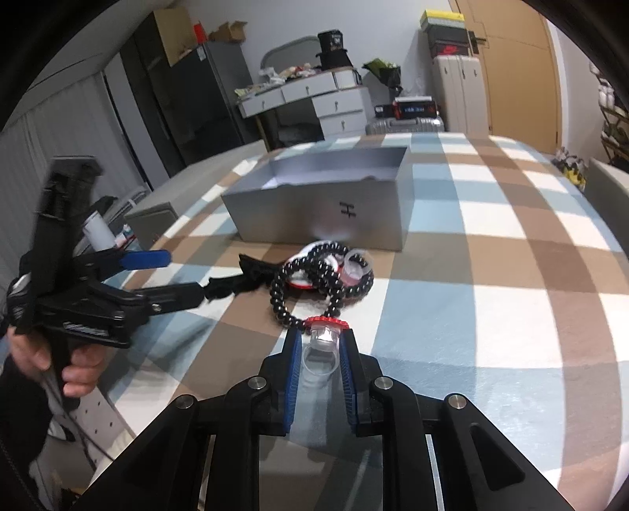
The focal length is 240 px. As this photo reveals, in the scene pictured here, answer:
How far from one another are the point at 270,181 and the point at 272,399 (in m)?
0.283

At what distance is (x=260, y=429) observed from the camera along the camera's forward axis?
0.206 ft

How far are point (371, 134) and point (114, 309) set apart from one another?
1458 mm

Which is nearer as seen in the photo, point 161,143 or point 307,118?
point 307,118

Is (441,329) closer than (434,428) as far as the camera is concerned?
No

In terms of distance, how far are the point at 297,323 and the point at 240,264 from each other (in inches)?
3.13

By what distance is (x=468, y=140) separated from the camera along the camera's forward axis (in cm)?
38.8

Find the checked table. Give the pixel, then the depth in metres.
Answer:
[511,275], 0.141 metres

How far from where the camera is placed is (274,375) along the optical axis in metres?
0.082

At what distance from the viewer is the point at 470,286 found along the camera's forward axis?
0.484 ft

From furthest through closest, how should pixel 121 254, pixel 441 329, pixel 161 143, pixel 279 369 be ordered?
pixel 161 143, pixel 121 254, pixel 441 329, pixel 279 369

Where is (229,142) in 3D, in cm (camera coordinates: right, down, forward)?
(-78.9, -112.9, 175.9)

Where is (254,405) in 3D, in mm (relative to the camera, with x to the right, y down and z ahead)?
(-21, 42, 67)

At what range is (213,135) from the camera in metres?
1.747

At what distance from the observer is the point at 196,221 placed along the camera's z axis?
0.384m

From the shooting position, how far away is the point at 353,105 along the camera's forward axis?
132.7 centimetres

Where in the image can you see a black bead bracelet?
(315, 283)

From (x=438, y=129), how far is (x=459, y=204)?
3.978 ft

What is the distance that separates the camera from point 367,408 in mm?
69
